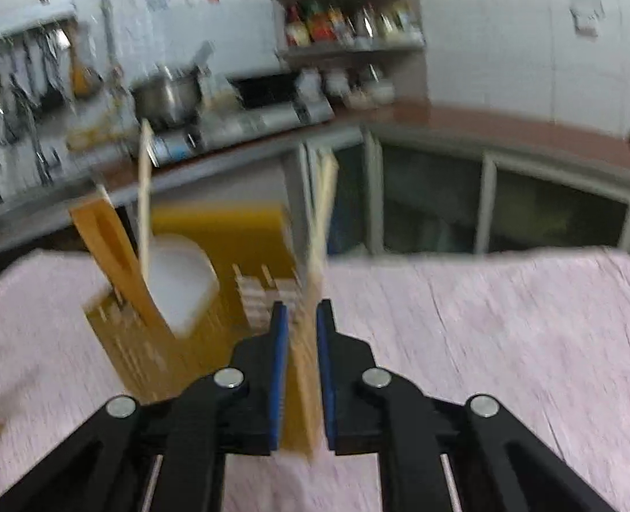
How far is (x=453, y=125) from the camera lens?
3.693 feet

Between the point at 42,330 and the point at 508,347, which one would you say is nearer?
the point at 508,347

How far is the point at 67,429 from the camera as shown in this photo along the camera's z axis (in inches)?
9.65

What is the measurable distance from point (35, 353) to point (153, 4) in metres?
1.43

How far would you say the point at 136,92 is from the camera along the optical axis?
37.03 inches

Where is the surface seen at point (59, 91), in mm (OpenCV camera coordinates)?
(-893, -551, 890)

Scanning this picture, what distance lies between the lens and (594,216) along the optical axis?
777 mm

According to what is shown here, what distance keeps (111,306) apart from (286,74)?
3.981 ft

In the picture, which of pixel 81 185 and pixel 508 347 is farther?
pixel 81 185

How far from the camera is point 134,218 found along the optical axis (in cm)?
86.3

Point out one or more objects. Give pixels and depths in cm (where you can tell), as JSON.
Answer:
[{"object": "yellow spatula", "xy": [115, 255], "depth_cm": 15.8}, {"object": "single chopstick", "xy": [145, 197]}, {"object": "white spoon", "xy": [184, 283], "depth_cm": 25.2}]

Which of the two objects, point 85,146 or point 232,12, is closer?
point 85,146

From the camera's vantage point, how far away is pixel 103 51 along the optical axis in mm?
1031

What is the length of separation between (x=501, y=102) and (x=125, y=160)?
5.332 feet

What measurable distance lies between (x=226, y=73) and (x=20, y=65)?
94.6cm

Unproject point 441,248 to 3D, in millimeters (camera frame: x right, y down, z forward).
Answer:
(497, -21, 1329)

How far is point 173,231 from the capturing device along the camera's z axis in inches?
9.59

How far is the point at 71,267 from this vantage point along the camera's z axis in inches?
19.92
